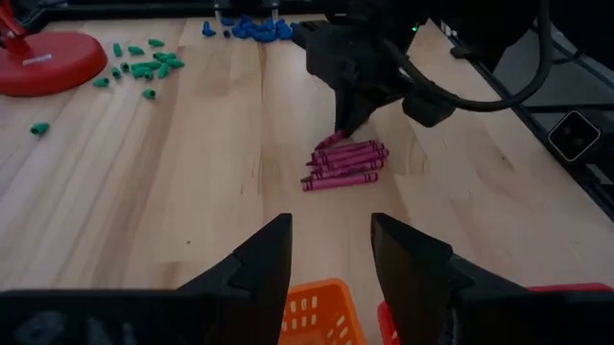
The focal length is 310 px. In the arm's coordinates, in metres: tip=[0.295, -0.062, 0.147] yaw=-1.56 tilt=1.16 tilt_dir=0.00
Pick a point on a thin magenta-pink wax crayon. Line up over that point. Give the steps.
Thin magenta-pink wax crayon: at (361, 178)
Going straight down, the gripper lands: below the image
Gap right in the image ~ 0.046 m
Gap up in the image ~ 0.165 m
Image right, in the arm's axes = (cos(yaw), sin(yaw)) = (cos(-1.56), sin(-1.56)) = (0.011, -1.000)
Image up, in the arm's axes = (-sin(yaw), cos(yaw)) = (1.000, 0.011)
Move = gap right * image right + gap up * image up = 0.046 * (0.011, -1.000) + 0.165 * (1.000, 0.011) = (0.166, -0.044) m
New position = tip + move = (0.295, -0.062) + (0.166, -0.044) = (0.461, -0.106) m
Distance to move = sqrt(0.166**2 + (-0.044)**2) = 0.172 m
Lined up to begin with (within 0.02 m)? 0.172 >= 0.02, so no
